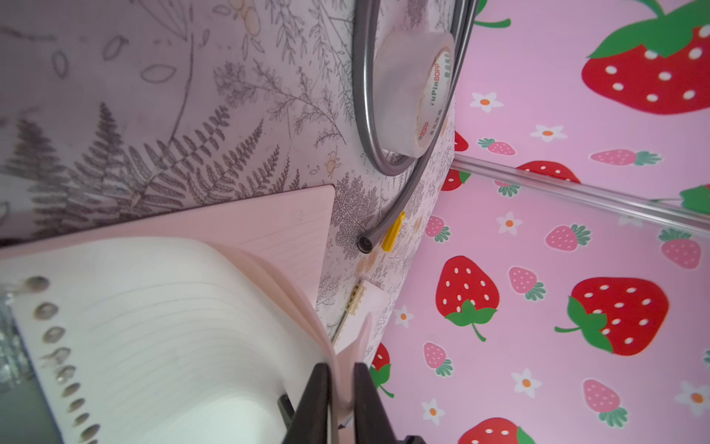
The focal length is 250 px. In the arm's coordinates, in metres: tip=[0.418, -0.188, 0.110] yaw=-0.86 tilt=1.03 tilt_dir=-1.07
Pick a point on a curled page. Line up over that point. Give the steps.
Curled page: pixel (173, 326)
Where the gripper would land: (320, 353)
Error right in the picture ≈ -0.023 m
Error up in the picture ≈ -0.016 m (as if seen from straight overhead; perspective puts the point's pixel above the landing spot)
Picture right, in the arm's axes = (cos(yaw), sin(yaw)) = (cos(-0.86), sin(-0.86)) = (0.652, -0.758)
Picture up, in the arm's axes = (-sin(yaw), cos(yaw)) = (0.758, 0.652)
Move = error right · picture right + error up · picture up = -0.023 · (0.652, -0.758) + (-0.016) · (0.758, 0.652) = (-0.027, 0.007) m
Target = tip + move = (0.418, -0.188) + (-0.027, 0.007) = (0.391, -0.181) m
Length of the move = √((-0.027)² + 0.007²) = 0.028 m
Lined up before moving (within 0.02 m)? 0.028 ≥ 0.02, so no
